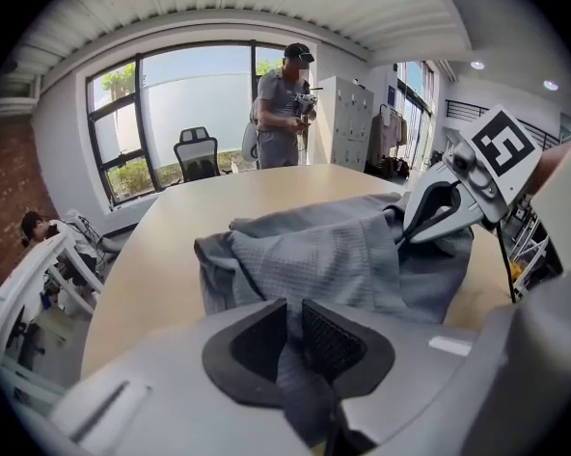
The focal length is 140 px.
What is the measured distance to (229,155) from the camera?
2.159 metres

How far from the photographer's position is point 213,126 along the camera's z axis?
1829 mm

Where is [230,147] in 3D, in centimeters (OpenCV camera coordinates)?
(-89.3, -129.7, 209.0)

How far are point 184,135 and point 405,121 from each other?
13.555 feet

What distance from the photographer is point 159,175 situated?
1.793m

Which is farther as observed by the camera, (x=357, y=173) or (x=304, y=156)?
(x=304, y=156)

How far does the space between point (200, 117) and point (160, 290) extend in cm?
253.6

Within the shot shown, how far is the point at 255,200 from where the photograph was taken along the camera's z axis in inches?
15.80

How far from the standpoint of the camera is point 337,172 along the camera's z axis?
2.320 feet

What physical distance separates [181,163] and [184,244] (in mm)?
1752

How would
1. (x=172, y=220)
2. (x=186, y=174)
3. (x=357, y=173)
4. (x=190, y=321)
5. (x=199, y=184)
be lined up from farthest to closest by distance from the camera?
(x=186, y=174) → (x=357, y=173) → (x=199, y=184) → (x=172, y=220) → (x=190, y=321)

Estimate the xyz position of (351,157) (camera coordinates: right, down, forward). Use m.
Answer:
(1.084, -1.172, 2.141)

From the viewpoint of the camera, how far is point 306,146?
2.467m

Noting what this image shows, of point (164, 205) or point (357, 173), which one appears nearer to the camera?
point (164, 205)

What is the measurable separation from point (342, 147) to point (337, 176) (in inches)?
71.53

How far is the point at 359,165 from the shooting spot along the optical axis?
2.292m

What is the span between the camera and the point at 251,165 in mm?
2380

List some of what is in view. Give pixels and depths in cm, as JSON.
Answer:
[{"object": "office chair", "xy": [199, 151], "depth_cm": 149.1}, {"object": "person", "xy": [278, 106], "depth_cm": 87.0}]
